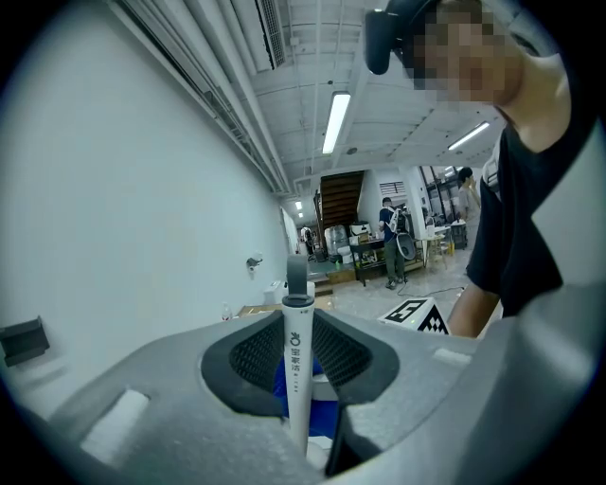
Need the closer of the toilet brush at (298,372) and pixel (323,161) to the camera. toilet brush at (298,372)
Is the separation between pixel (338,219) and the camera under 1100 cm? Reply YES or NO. YES
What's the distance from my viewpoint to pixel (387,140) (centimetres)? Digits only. 242.8
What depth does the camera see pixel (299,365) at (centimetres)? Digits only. 9.8
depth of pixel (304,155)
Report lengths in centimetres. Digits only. 278.9
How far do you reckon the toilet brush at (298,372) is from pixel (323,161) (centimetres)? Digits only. 369.3
